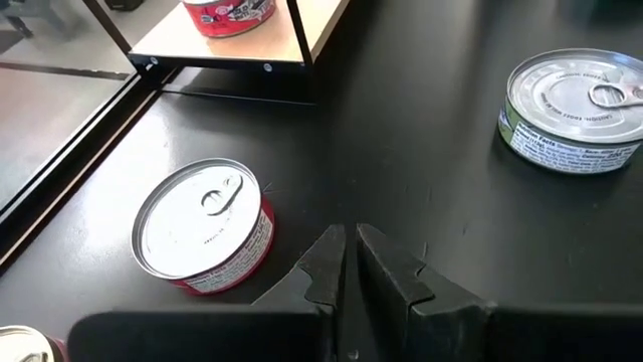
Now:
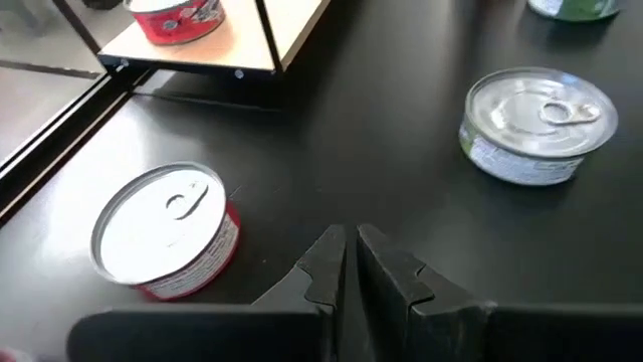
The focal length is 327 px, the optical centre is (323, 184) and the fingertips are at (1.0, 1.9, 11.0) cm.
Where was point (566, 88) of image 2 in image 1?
[618, 69]
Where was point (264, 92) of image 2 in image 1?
[293, 85]
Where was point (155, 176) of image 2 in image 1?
[189, 172]
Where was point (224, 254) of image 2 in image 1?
[261, 249]
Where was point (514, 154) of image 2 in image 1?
[560, 141]
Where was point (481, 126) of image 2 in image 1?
[523, 112]
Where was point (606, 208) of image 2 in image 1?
out of view
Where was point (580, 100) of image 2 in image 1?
[635, 80]
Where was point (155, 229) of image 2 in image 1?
[192, 225]
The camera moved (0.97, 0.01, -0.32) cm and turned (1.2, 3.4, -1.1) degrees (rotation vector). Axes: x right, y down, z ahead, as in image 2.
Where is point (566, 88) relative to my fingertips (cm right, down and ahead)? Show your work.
In image 1: (618, 69)
Lens distortion: small
Corrected for the turn = (618, 69) rotated by (-1.2, -3.4, 1.1) degrees = (585, 87)
Disparity in x = 585 - 566 = 19 px
Pixels from centre = 585 - 323 = 262 px
Depth = (focal length * move right - pixels from centre * move ahead) / disparity = (327 * 0.97 - 262 * (-0.32)) / 19 = (317.19 - (-83.84)) / 19 = 401.03 / 19 = 21.1 cm
Right of the camera ≈ 15.9 cm
Down from the camera ≈ -6.2 cm
From the fingertips = (right, down, depth) - fingertips = (15.9, -6.2, 21.1) - (1.0, 1.9, 11.0) = (14.9, -8.1, 10.1) cm
Is that point where the fingertips would close? no
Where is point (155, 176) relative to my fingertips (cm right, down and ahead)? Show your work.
In image 1: (189, 172)
Lens distortion: small, but the shift is too small to rely on once the turn is undone
Depth ≈ 21.8 cm
Right of the camera = (x - centre x) * depth / focal length = (155 - 323) * 21.8 / 327 = -11.2 cm
Down from the camera = (y - centre y) * depth / focal length = (176 - 184) * 21.8 / 327 = -0.5 cm
From the fingertips = (right, down, depth) - fingertips = (-11.2, -0.5, 21.8) - (1.0, 1.9, 11.0) = (-12.2, -2.4, 10.8) cm
Is that point where the fingertips would close? no
